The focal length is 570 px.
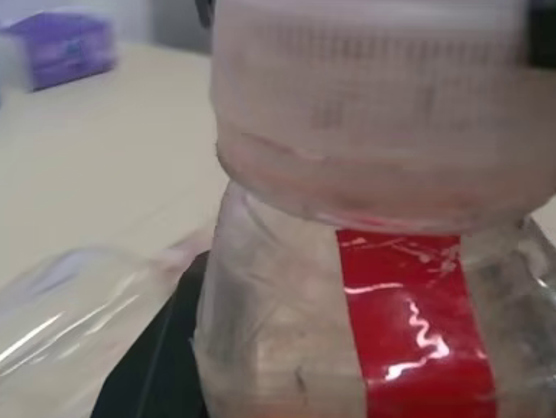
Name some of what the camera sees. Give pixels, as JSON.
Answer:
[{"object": "clear wine glass", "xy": [67, 339]}]

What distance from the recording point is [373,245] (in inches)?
2.31

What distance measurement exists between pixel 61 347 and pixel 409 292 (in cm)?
27.6

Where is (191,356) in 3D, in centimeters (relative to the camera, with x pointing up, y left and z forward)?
(-1.7, 1.0, 6.7)

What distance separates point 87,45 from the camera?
2.319ft

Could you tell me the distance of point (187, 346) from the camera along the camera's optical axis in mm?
68

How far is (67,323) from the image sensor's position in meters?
0.312

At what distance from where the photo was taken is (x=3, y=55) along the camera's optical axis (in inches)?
26.50

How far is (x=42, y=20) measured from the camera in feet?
2.222

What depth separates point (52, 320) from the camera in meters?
0.315

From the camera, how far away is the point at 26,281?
0.343 metres

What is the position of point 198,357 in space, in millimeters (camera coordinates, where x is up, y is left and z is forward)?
(-17, 9, 65)
